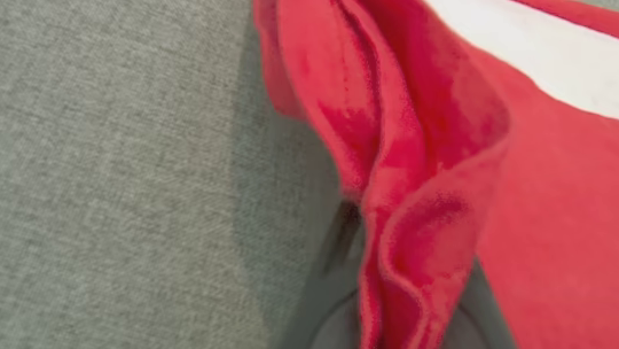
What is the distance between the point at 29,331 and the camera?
0.360 ft

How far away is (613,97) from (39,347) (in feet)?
0.566

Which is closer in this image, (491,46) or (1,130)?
(1,130)

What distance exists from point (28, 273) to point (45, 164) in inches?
0.93

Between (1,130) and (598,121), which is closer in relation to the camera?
(1,130)

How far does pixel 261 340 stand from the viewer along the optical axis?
0.121 m

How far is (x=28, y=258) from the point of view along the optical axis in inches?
4.53

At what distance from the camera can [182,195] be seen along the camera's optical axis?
0.130 m

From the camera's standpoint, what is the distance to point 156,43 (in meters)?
0.147

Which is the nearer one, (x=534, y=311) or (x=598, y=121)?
(x=534, y=311)

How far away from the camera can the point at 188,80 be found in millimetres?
144

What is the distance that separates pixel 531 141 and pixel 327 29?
0.069m

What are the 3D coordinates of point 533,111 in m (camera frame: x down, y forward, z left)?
(-0.019, 0.159, -0.068)

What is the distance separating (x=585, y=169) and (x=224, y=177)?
0.103 meters

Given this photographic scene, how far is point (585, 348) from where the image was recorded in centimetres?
12.5

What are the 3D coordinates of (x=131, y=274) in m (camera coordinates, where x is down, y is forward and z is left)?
(0.020, 0.119, 0.036)

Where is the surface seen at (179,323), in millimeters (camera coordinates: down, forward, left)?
(30, 118, 26)

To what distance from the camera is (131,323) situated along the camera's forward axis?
0.115 m

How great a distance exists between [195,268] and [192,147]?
29 millimetres

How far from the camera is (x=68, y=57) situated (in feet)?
0.450
